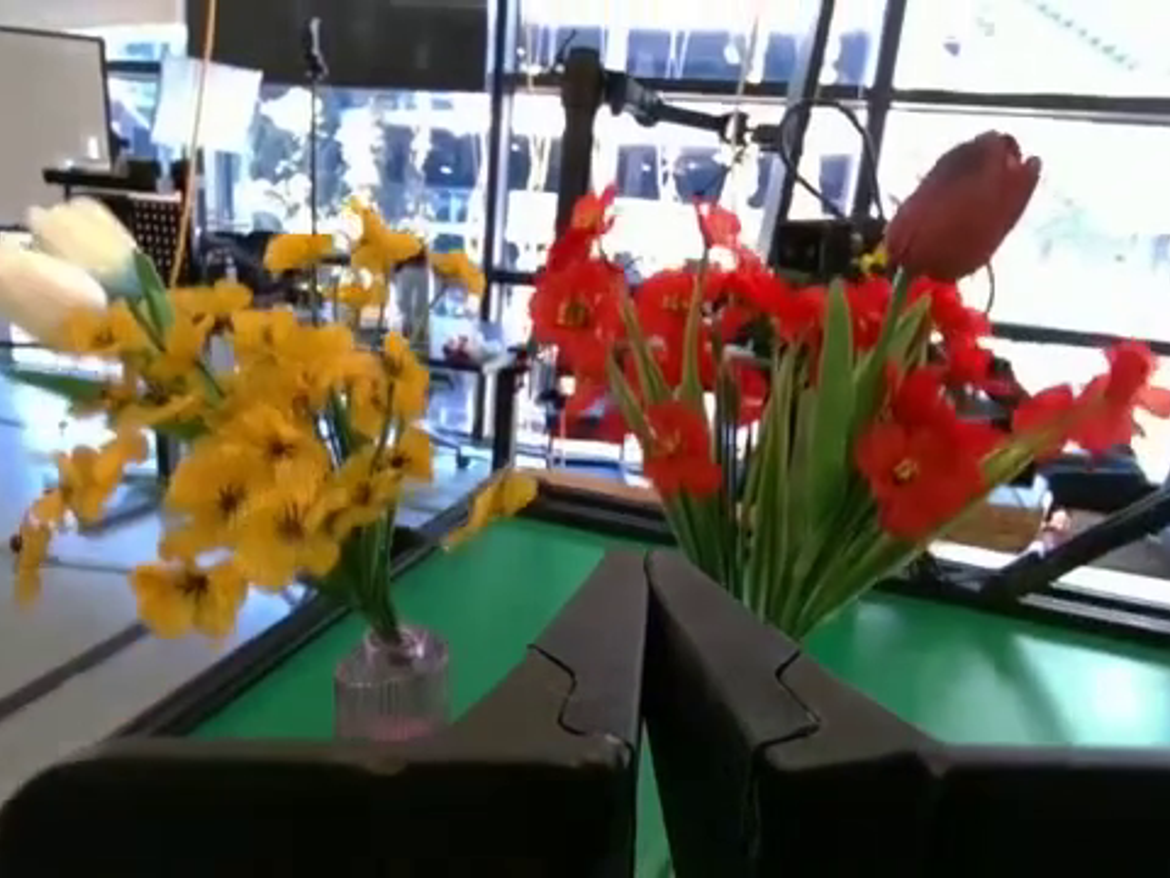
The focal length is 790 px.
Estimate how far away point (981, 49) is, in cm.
323.8
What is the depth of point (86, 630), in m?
2.19
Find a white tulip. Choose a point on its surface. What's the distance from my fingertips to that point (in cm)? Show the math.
Where the fingertips would meet: at (645, 585), depth ≈ 11.0 cm
White tulip: at (37, 289), depth ≈ 29.3 cm
Forward = object depth − fingertip depth = 29.3 − 11.0 = 18.3 cm
Right of the fingertips ≈ -21.1 cm
Down from the fingertips ≈ -7.8 cm
Distance = √(forward² + right² + down²) = √(18.3² + (-21.1)² + (-7.8)²) = 29.0 cm
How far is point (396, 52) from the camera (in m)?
3.56
